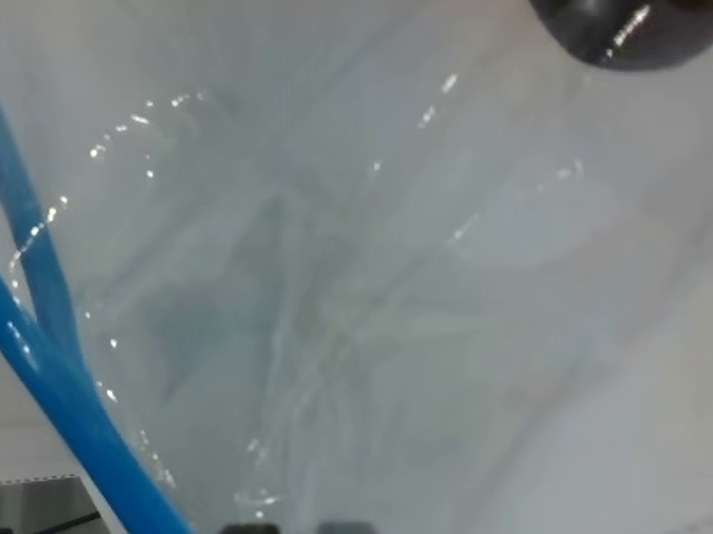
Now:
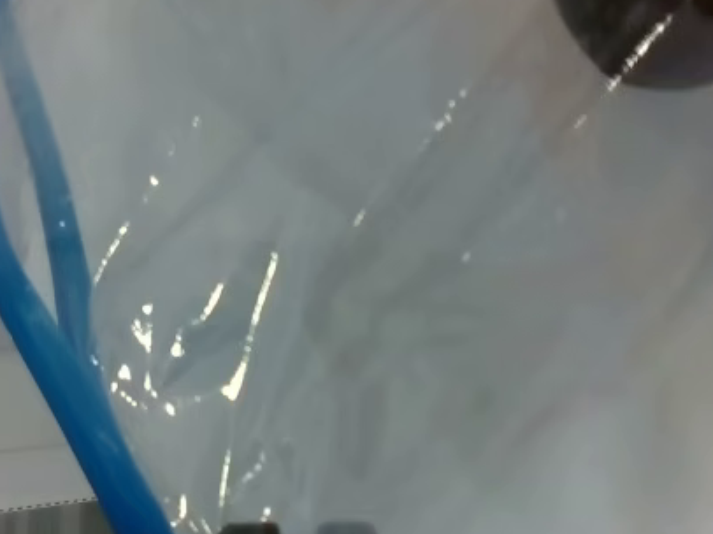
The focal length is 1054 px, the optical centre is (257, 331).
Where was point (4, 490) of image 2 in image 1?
out of view
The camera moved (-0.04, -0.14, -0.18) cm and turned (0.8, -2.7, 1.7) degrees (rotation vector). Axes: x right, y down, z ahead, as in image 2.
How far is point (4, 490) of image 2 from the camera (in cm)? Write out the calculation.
Match in image 1: out of view, so can't triangulate
Depth: about 175.1 cm
